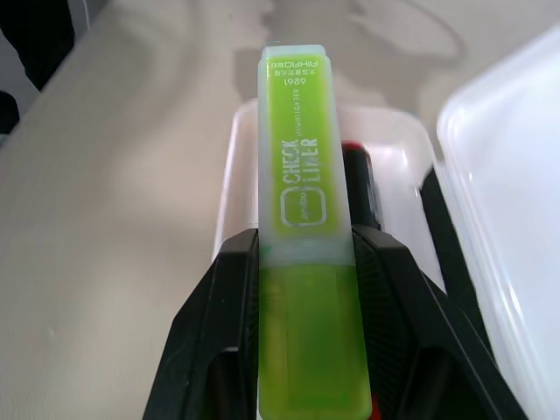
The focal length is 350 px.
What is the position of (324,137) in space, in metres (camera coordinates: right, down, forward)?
(0.014, -0.020, 0.098)

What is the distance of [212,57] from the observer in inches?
7.97

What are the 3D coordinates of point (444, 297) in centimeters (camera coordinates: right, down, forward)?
(3.2, 1.7, 6.5)

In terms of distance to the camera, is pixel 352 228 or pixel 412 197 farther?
pixel 412 197

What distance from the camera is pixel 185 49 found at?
205 mm

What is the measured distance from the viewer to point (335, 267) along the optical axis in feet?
0.273

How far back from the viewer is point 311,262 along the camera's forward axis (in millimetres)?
83

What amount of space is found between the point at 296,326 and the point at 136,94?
0.154 meters

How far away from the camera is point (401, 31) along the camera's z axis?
9.22 inches

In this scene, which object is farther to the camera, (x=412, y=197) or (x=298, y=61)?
(x=412, y=197)

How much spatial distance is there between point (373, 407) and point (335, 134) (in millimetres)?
71

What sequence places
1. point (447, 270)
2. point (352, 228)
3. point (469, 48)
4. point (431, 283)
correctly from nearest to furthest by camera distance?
point (431, 283), point (352, 228), point (447, 270), point (469, 48)

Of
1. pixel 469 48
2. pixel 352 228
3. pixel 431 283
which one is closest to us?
pixel 431 283

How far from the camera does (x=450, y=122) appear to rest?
6.38 inches

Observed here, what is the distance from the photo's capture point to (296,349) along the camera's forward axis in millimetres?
76

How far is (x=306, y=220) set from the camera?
8.7 cm

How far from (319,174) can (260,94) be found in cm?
3.5

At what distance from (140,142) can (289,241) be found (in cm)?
10.8

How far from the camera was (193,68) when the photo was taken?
0.639 feet

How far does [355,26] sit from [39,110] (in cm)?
19.9

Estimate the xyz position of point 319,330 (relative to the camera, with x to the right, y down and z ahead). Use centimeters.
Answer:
(1.0, 2.7, 7.7)

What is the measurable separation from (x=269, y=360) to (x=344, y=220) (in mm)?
38

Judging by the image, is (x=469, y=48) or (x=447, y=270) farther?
(x=469, y=48)
